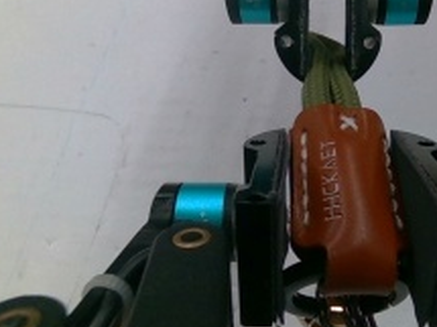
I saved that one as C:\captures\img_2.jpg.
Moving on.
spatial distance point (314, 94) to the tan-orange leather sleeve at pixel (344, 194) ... 3 centimetres
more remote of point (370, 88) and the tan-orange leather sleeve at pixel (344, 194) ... point (370, 88)
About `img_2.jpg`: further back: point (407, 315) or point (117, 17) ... point (117, 17)
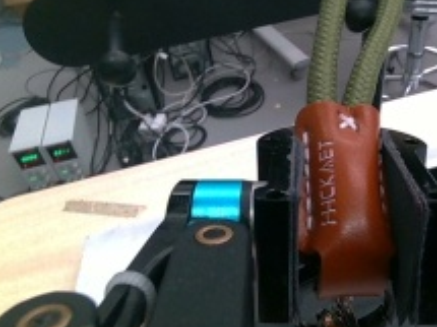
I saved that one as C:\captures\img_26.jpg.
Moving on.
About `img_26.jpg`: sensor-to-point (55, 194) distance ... 39 centimetres
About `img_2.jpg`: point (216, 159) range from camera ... 26 centimetres
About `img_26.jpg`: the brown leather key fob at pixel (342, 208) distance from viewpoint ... 9 centimetres
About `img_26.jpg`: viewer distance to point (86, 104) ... 172 centimetres
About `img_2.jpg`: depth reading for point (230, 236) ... 8 centimetres
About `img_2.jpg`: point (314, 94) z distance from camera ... 11 centimetres
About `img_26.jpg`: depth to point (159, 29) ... 15 centimetres
